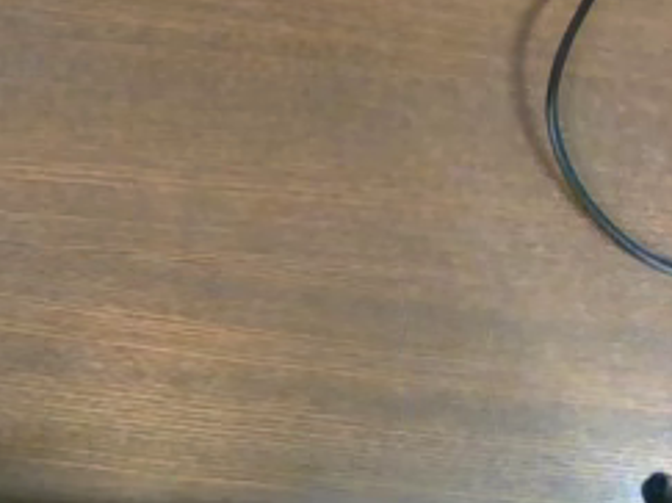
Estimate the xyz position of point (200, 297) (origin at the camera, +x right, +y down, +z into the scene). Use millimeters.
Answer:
(-56, 19, 367)

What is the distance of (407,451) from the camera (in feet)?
1.249

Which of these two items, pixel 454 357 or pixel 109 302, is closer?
pixel 109 302

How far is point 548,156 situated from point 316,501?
0.580 ft

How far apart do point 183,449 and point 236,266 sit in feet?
0.253

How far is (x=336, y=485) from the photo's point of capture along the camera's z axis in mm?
374

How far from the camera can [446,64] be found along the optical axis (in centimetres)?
39.4

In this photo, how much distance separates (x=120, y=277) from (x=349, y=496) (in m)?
0.130

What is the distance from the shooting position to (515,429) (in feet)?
1.282

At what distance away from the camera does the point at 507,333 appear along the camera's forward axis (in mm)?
392

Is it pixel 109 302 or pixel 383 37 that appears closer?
pixel 109 302

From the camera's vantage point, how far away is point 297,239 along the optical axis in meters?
0.377

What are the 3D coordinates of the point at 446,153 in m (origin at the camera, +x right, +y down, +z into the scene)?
(0.046, -0.042, 0.392)

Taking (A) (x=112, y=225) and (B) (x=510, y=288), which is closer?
(A) (x=112, y=225)

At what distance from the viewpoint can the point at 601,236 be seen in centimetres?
40.4

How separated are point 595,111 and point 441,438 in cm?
15.7

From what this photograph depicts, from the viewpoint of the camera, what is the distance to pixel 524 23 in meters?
0.402

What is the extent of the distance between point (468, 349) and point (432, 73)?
11.9 cm

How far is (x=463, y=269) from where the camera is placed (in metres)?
0.390

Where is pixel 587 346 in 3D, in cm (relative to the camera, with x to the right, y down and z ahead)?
(10.5, 4.0, 39.9)

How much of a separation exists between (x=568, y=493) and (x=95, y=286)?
0.216 meters
